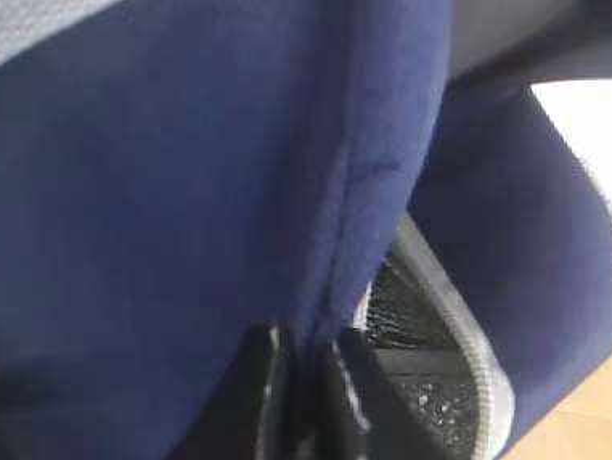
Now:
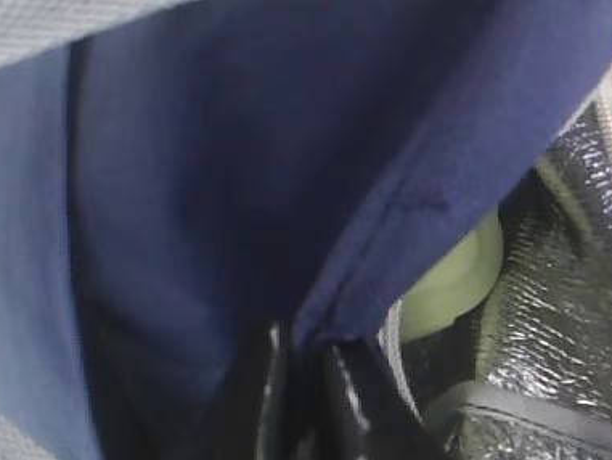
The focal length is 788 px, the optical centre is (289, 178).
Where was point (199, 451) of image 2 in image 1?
on the gripper
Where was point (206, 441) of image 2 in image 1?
on the gripper
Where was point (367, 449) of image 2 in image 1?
on the gripper
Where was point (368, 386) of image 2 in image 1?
on the gripper
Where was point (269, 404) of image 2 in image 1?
on the gripper
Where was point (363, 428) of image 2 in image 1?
on the gripper
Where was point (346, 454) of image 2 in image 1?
on the gripper
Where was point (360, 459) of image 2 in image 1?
on the gripper
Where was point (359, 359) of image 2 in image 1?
on the gripper
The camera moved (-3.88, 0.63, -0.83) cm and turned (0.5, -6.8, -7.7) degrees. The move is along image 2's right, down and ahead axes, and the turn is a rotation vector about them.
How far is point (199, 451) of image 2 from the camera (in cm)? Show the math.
Same point in image 1: it moves with the camera, so can't triangulate
Estimated depth ≈ 8.3 cm
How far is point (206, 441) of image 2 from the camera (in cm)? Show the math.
Same point in image 1: it moves with the camera, so can't triangulate
Estimated depth ≈ 8.4 cm
